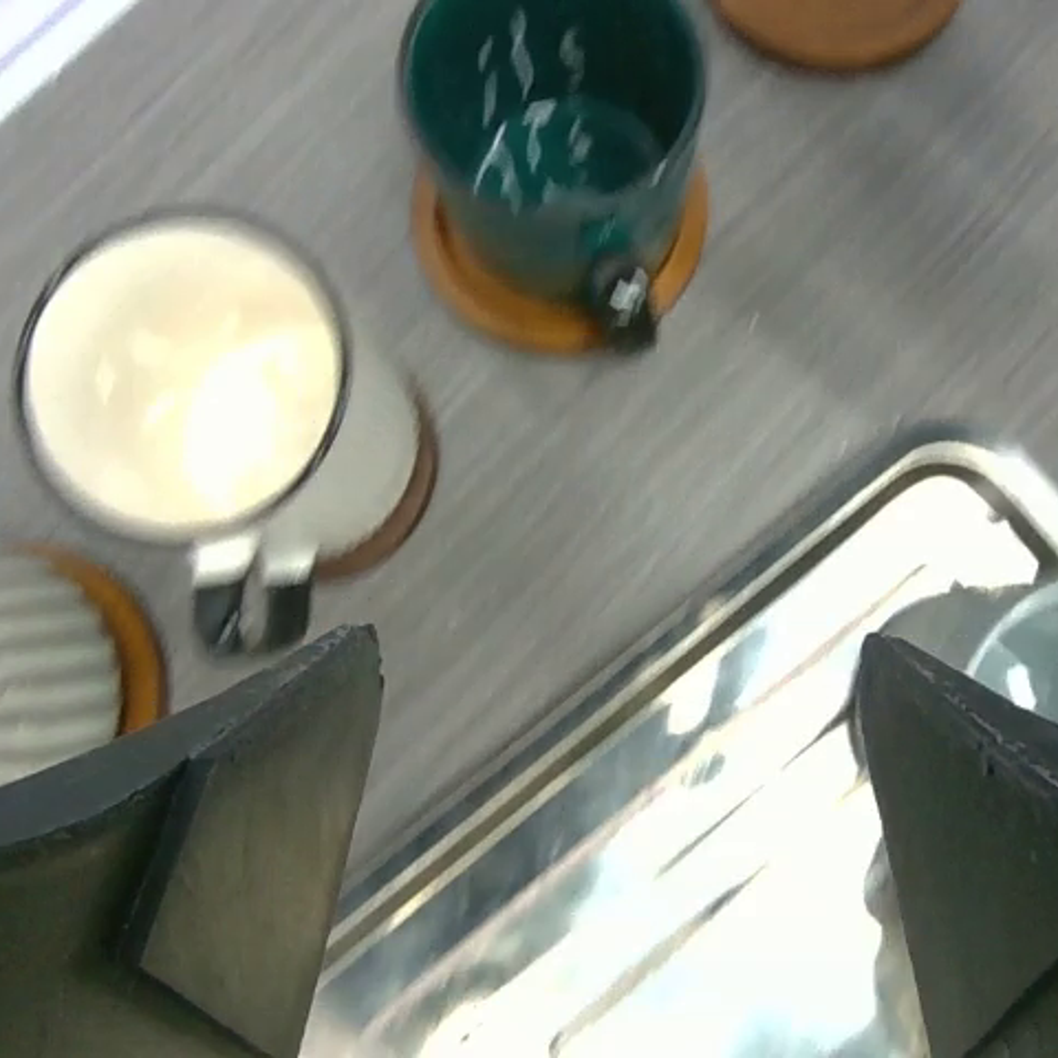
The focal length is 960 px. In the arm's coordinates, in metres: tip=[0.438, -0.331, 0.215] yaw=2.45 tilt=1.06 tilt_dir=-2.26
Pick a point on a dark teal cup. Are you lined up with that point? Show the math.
Dark teal cup: at (552, 87)
Going straight down, the gripper lands at: (630, 687)
Error right in the image ≈ -0.025 m
Error up in the image ≈ 0.205 m
Image right, in the arm's axes = (cos(yaw), sin(yaw)) = (cos(2.45), sin(2.45)) = (-0.770, 0.638)
Image up, in the arm's axes = (-sin(yaw), cos(yaw)) = (-0.638, -0.770)
Move = error right × image right + error up × image up = -0.025 × (-0.770, 0.638) + 0.205 × (-0.638, -0.770) = (-0.112, -0.174) m
Goal = tip + move = (0.438, -0.331) + (-0.112, -0.174) = (0.326, -0.505) m
Length of the move = √((-0.112)² + (-0.174)²) = 0.207 m
Lined up (within 0.02 m)? 0.207 ≥ 0.02, so no
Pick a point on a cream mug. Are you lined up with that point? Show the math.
Cream mug: at (225, 430)
Going straight down, the gripper lands at: (630, 687)
Error right in the image ≈ -0.105 m
Error up in the image ≈ 0.065 m
Image right, in the arm's axes = (cos(yaw), sin(yaw)) = (cos(2.45), sin(2.45)) = (-0.770, 0.638)
Image up, in the arm's axes = (-sin(yaw), cos(yaw)) = (-0.638, -0.770)
Move = error right × image right + error up × image up = -0.105 × (-0.770, 0.638) + 0.065 × (-0.638, -0.770) = (0.039, -0.117) m
Goal = tip + move = (0.438, -0.331) + (0.039, -0.117) = (0.477, -0.448) m
Length of the move = √(0.039² + (-0.117)²) = 0.123 m
Lined up (within 0.02 m)? 0.123 ≥ 0.02, so no
